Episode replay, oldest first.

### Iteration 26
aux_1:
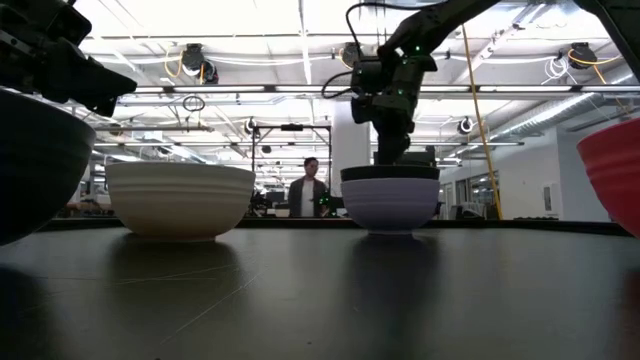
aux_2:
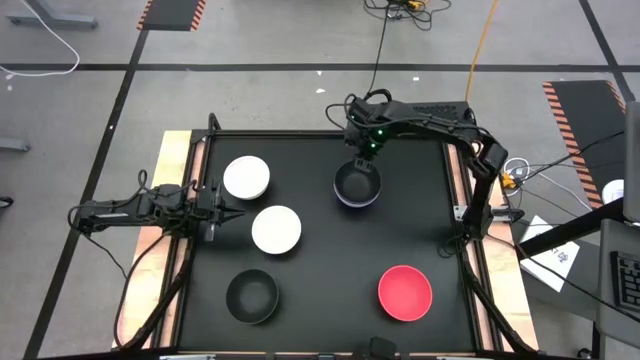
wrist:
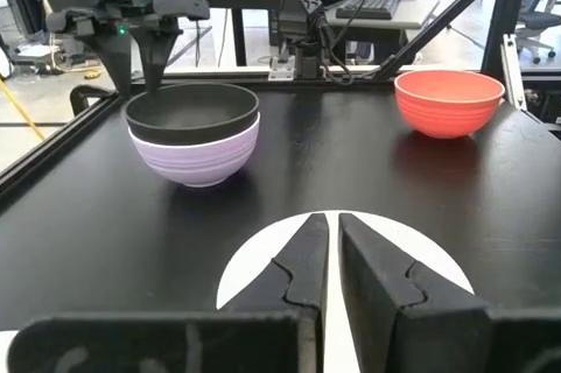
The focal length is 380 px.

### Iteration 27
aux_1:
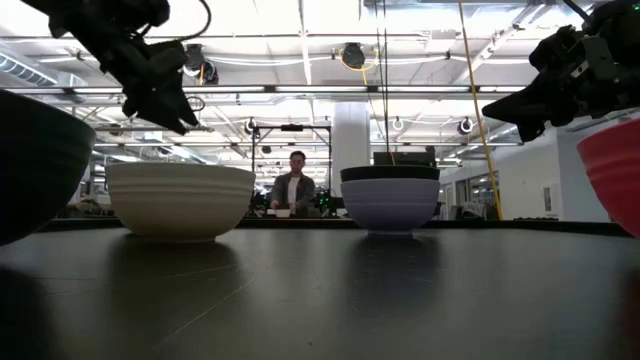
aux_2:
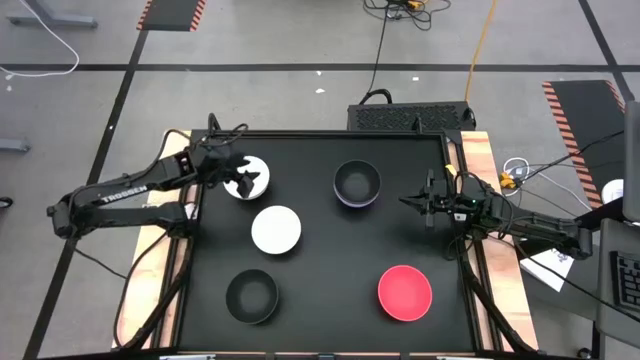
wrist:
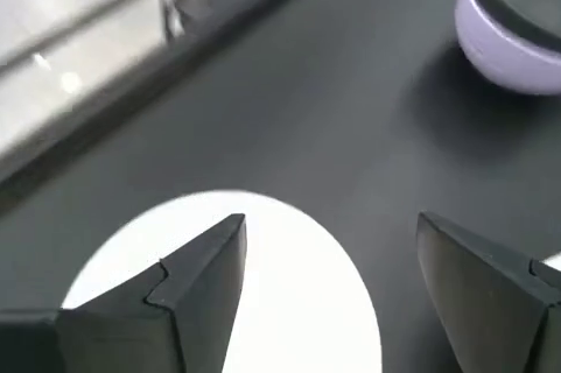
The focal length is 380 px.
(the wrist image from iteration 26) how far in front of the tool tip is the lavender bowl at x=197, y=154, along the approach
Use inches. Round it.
It's 11 in.
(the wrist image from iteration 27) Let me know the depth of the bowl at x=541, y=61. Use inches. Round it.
It's roughly 12 in from the lens.
